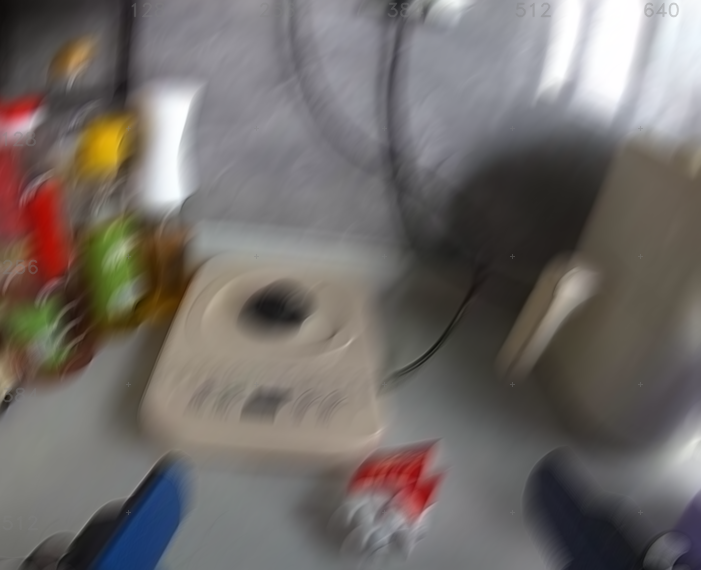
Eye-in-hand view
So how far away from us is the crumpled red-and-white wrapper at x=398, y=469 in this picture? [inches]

Approximately 10.1 inches

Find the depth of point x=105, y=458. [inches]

Approximately 9.7 inches

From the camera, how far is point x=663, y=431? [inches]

Approximately 11.6 inches

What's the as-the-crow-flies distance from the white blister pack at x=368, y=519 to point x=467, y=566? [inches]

Approximately 2.9 inches

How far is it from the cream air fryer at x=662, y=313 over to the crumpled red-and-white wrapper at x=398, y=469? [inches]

Approximately 9.0 inches

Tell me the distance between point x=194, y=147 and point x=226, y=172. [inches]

Approximately 1.6 inches

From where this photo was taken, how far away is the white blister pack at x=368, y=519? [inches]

Approximately 8.9 inches

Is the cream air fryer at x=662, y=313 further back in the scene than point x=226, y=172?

No

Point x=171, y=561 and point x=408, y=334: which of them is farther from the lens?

Point x=408, y=334

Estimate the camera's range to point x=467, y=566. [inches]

Approximately 8.8 inches

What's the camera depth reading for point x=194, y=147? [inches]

Approximately 15.3 inches

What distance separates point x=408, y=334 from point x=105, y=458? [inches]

Approximately 11.6 inches

